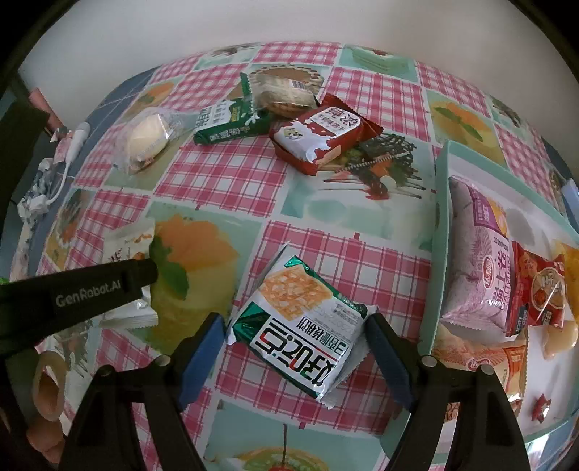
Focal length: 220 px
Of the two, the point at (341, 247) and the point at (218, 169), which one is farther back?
the point at (218, 169)
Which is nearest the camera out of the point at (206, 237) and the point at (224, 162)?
the point at (206, 237)
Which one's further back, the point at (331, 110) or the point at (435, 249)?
the point at (331, 110)
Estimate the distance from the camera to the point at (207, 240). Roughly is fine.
154 millimeters
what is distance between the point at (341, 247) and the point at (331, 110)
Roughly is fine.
117 millimeters
